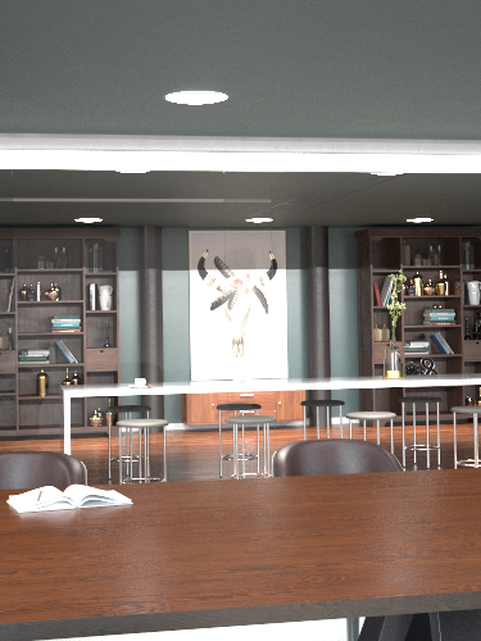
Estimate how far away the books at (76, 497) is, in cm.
287.2
